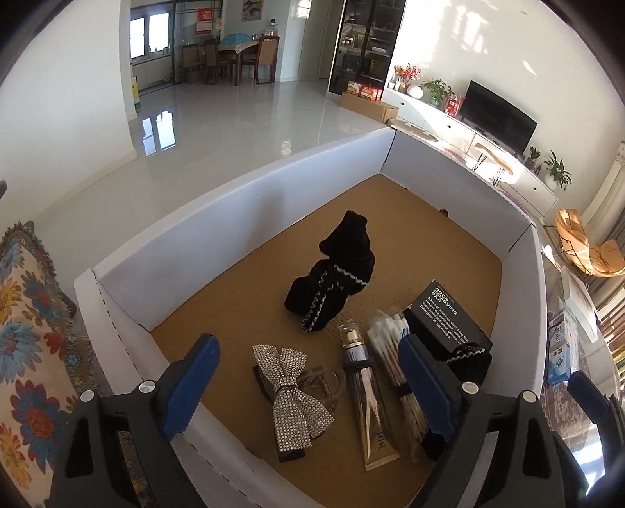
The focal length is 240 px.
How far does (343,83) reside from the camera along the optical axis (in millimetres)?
2456

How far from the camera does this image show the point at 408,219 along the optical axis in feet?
1.138

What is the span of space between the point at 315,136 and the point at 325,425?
2138 mm

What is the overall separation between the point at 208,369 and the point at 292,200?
0.210 metres

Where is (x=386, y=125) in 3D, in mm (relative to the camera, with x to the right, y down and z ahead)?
(903, -1631, 2216)

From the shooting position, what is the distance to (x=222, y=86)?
2.896 meters

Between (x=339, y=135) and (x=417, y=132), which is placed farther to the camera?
(x=417, y=132)

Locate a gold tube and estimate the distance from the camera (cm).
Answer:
(370, 406), 17.6 cm

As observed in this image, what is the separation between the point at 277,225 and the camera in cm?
27.4

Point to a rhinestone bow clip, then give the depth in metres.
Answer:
(293,395), 0.140 metres

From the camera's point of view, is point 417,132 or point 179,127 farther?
point 417,132

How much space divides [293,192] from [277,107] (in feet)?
8.922

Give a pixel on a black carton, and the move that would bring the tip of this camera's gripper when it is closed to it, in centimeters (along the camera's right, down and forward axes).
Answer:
(449, 317), offset (14.6, 1.2, 8.0)

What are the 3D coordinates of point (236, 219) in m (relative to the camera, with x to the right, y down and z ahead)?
(-0.063, -0.048, 0.208)

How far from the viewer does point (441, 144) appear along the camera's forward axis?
2.153 m

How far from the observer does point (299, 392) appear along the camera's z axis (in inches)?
5.65

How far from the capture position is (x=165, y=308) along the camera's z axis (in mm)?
196

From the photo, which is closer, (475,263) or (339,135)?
(475,263)

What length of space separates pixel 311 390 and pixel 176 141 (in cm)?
218.4

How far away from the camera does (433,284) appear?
0.765ft

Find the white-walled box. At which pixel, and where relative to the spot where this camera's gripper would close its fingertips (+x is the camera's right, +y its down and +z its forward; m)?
(242, 219), offset (-0.059, -0.083, 0.085)
